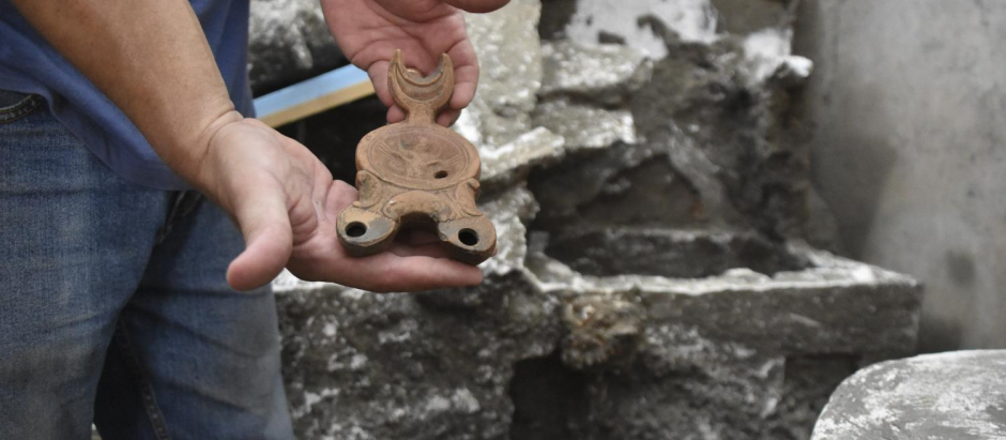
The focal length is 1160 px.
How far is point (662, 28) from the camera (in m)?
1.658
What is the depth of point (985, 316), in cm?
137.0
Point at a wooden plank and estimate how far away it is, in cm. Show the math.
Pixel: (313, 95)
Opposite edges: (256, 114), (369, 77)
Span in the image = sqrt((369 - 256)**2 + (114 - 77)**2) = 119 px
True span ~ 13.0 cm
Depth = focal length * true span / span in the image = 1160 * 13.0 / 119 = 126.7 cm
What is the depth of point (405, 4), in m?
0.909
